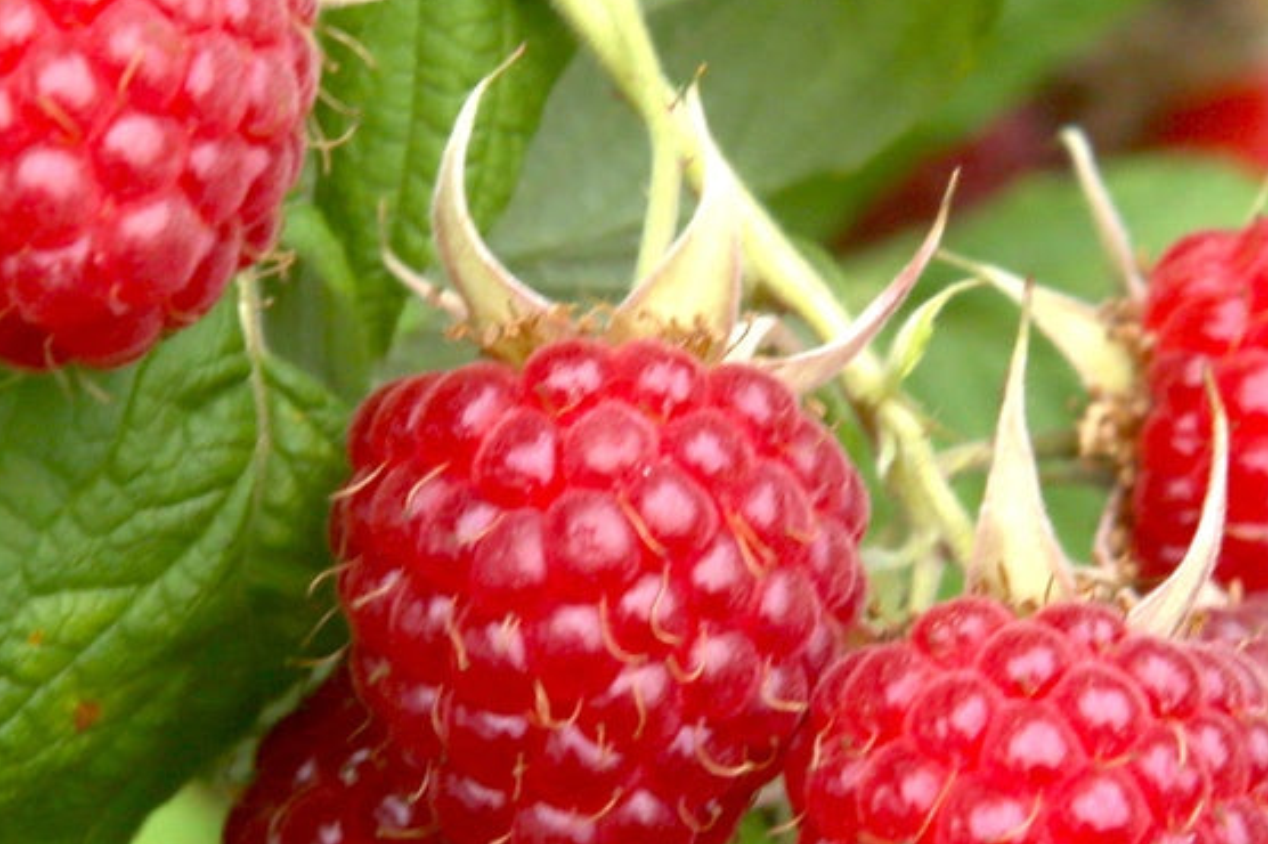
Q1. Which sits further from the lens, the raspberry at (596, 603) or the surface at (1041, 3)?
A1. the surface at (1041, 3)

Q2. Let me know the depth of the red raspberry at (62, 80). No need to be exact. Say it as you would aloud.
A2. fifteen centimetres

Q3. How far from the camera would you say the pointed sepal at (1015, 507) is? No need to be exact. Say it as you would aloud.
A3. sixteen centimetres

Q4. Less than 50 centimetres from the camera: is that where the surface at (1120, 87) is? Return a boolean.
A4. true

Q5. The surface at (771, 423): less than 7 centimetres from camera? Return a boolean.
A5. false

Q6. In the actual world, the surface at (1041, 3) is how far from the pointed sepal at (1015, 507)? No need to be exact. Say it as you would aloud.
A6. seven centimetres

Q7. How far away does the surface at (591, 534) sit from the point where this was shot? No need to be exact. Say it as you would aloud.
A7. sixteen centimetres

